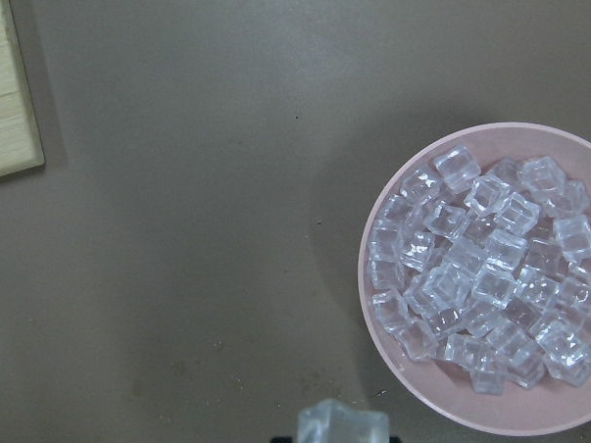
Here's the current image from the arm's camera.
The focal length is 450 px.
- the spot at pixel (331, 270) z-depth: 38.7 cm
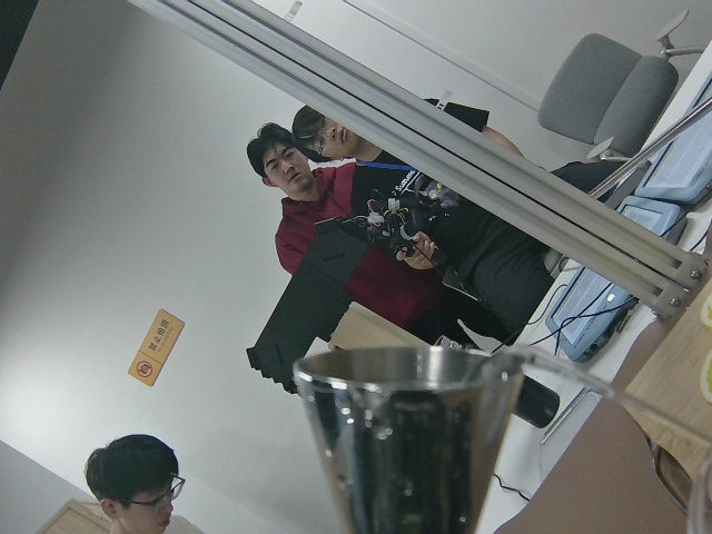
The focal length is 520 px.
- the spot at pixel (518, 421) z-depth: 99.4 cm
